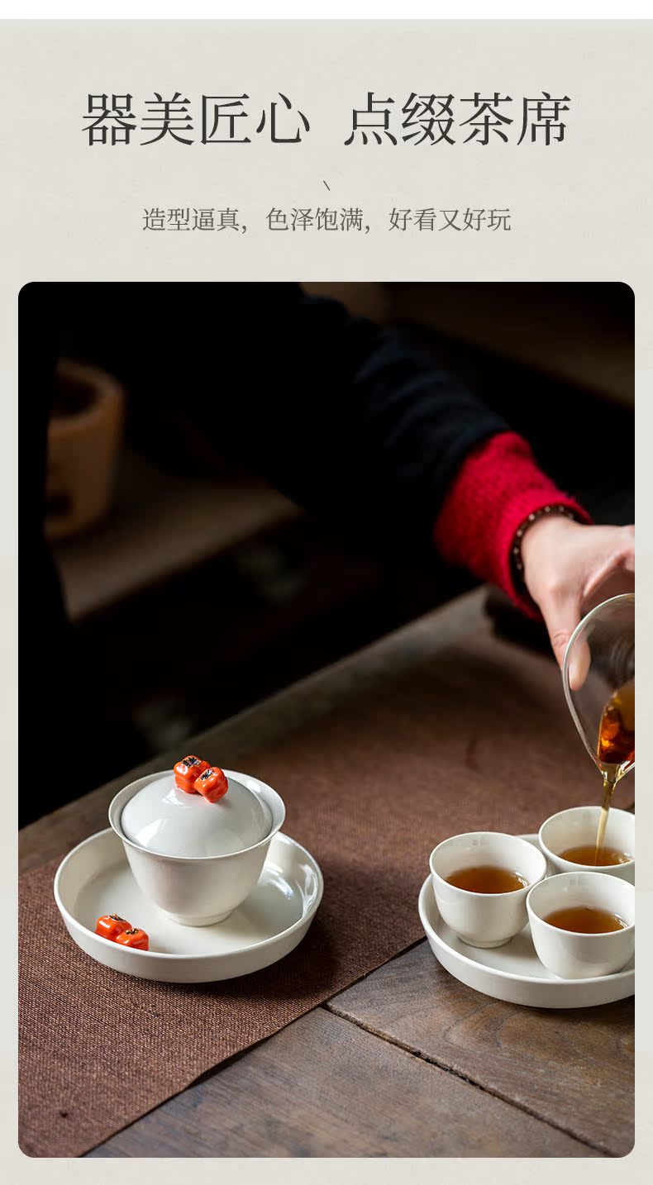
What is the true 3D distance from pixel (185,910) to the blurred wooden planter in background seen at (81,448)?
Approximately 96.6cm

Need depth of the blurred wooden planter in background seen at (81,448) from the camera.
Approximately 198.8cm

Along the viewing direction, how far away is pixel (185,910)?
Approximately 109.7cm

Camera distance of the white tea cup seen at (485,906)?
Approximately 108.2cm

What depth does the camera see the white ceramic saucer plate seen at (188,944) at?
Approximately 110.5cm

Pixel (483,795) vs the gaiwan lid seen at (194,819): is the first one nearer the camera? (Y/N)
N

